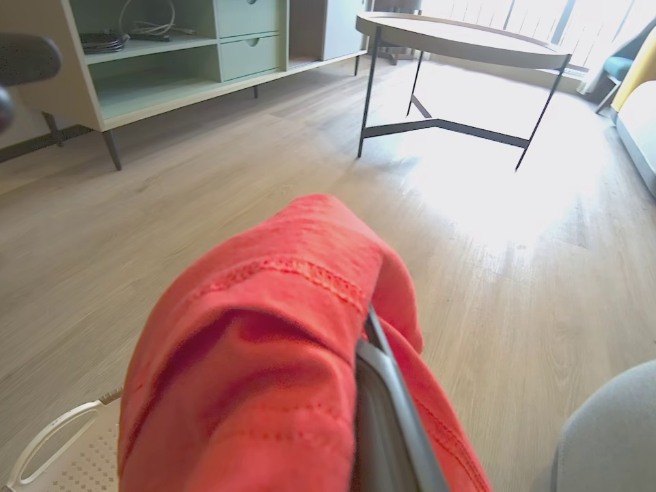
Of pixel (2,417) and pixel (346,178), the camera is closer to pixel (2,417).
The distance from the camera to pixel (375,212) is 1.07 meters.
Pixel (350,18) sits 1.96 meters from the camera.
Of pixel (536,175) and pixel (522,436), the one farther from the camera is pixel (536,175).
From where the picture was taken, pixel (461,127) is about 1.41 meters away.
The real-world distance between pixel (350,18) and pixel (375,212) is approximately 1.52 meters.
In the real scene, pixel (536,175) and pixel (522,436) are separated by 1.14 meters, point to point.
